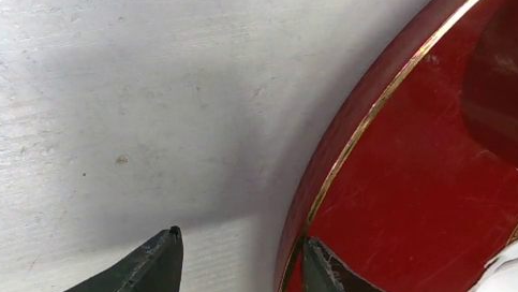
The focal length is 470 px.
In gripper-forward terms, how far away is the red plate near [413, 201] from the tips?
27 millimetres

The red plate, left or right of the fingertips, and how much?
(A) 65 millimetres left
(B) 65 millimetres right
(B) 65 millimetres right

